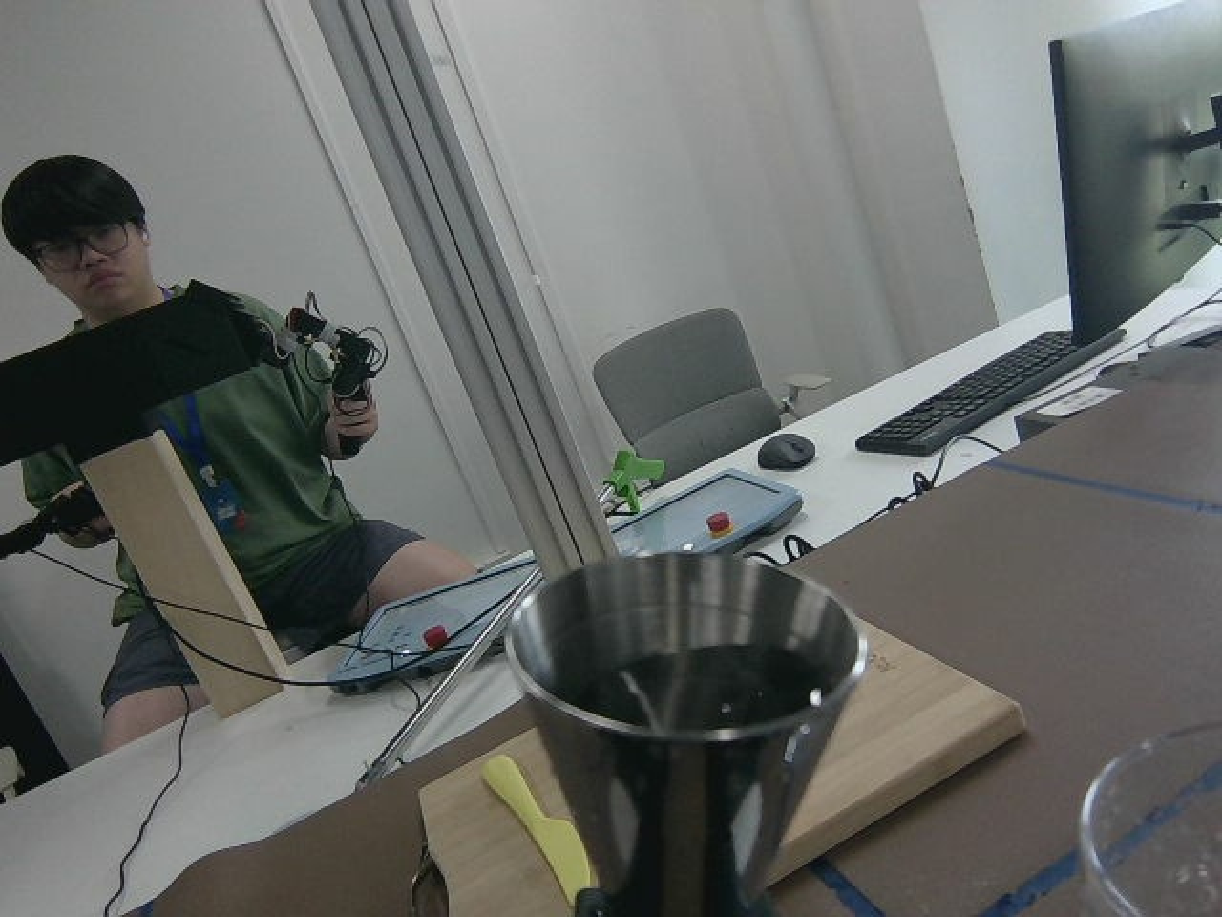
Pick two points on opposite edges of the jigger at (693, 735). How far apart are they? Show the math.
Physical size ≈ 4.6 cm
Opposite edges: (541, 735), (829, 735)
Apparent size = 829 − 541 = 288 px
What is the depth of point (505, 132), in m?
2.561
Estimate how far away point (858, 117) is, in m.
2.476
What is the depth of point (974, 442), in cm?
118.0
